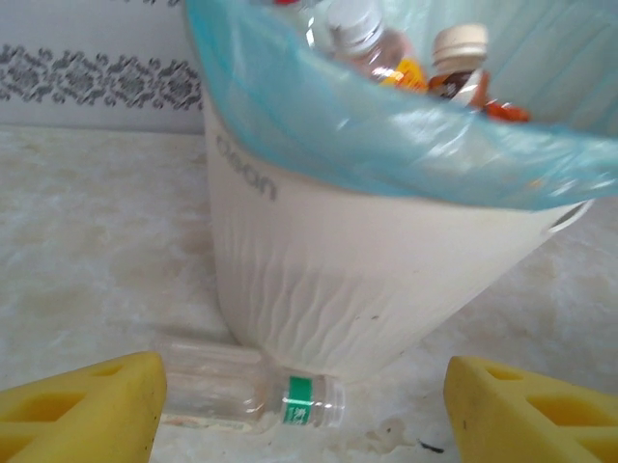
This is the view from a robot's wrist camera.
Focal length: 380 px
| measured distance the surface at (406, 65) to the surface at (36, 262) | 38 centimetres. |
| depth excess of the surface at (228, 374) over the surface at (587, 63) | 7 centimetres. |
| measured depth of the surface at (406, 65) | 24 centimetres. |
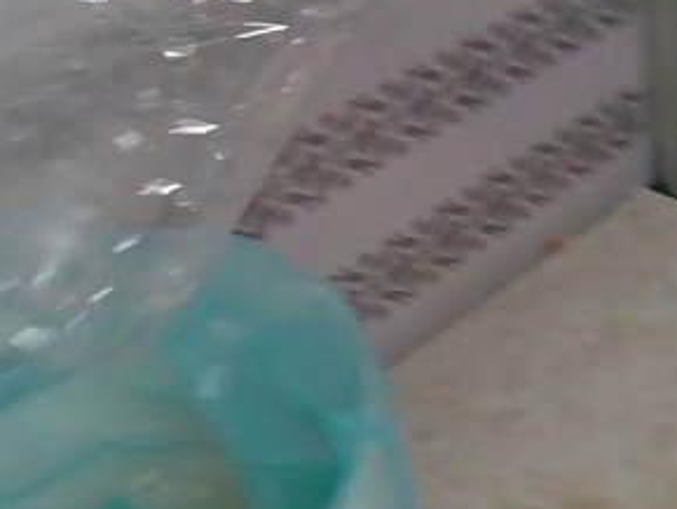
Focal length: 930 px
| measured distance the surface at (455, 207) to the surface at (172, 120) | 68 centimetres. |
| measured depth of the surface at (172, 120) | 16 centimetres. |
